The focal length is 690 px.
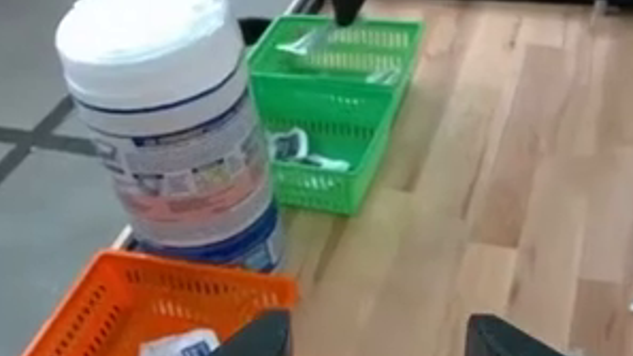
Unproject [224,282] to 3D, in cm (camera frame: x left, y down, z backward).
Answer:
(6.3, 7.2, -47.2)

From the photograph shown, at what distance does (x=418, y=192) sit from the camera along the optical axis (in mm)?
589

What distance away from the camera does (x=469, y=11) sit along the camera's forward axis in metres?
0.821

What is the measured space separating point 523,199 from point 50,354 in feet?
1.237

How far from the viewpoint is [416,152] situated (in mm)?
631

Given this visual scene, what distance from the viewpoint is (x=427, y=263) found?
1.721 ft

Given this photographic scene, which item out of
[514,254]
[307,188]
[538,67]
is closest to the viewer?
[514,254]

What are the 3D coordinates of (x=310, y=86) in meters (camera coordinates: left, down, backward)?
(0.006, -0.082, -0.640)

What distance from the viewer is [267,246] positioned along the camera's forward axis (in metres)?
0.504

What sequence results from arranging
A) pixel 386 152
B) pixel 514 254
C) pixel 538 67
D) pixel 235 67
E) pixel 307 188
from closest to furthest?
pixel 235 67 < pixel 514 254 < pixel 307 188 < pixel 386 152 < pixel 538 67

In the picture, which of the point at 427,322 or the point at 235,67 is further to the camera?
the point at 427,322

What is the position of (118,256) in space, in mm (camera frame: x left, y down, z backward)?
(142, 57, -494)

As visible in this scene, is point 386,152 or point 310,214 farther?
point 386,152

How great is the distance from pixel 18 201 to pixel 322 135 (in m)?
1.759

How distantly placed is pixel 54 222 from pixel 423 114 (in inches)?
64.64

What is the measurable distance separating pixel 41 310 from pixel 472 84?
146.3 cm

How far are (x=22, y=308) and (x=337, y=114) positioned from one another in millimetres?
1450

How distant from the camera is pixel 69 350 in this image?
46.4 cm

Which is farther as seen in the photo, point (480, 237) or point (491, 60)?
point (491, 60)

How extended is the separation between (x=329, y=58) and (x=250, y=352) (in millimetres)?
677

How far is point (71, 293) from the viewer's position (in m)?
0.468

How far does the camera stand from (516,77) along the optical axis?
27.63 inches

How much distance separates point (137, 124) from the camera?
1.333 ft
